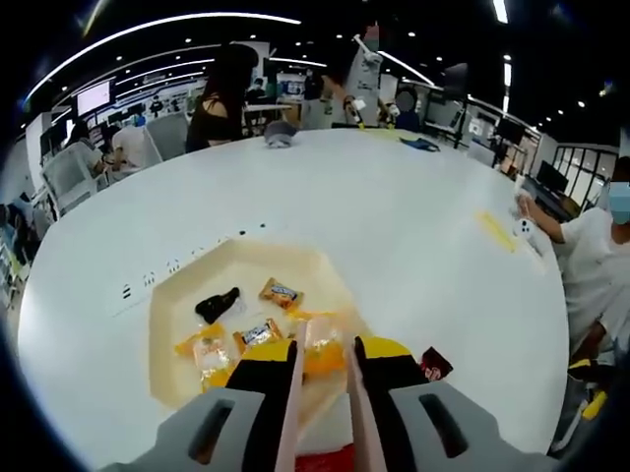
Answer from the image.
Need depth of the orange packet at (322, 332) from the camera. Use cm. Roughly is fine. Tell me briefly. 15 centimetres.
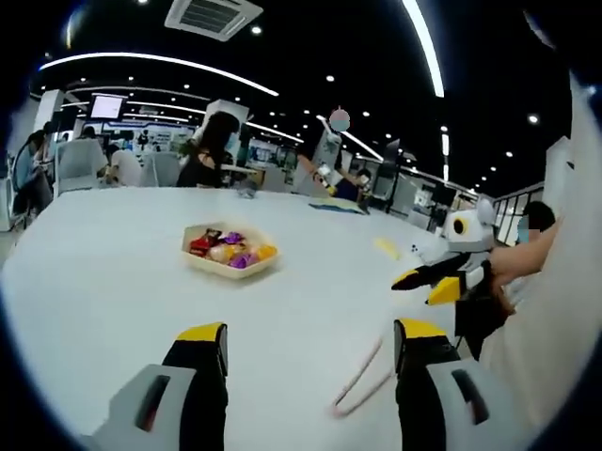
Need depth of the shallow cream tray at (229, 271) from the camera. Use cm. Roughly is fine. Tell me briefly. 30 centimetres.
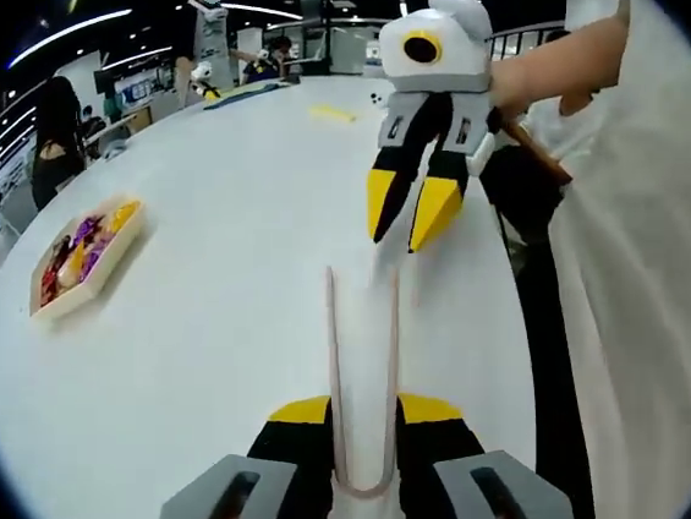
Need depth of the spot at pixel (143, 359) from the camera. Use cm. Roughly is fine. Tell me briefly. 13 centimetres.
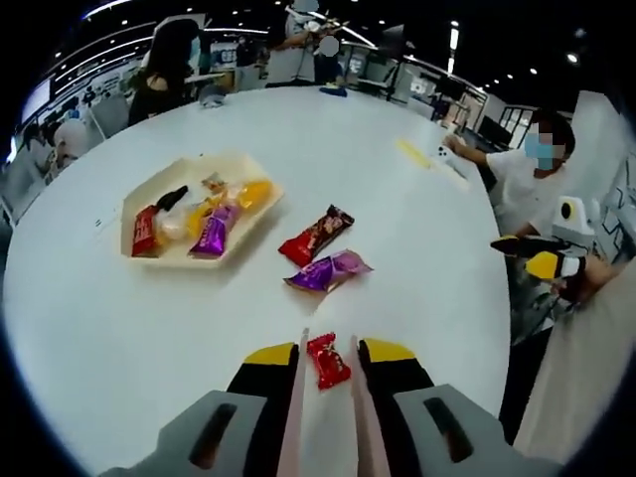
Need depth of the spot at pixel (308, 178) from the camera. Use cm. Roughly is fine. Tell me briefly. 32 centimetres.
